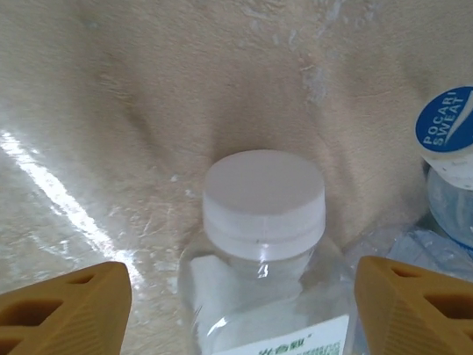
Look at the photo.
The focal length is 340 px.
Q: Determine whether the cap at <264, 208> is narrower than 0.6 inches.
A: No.
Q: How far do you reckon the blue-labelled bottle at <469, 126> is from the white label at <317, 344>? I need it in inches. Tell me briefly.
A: Roughly 4 inches in a straight line.
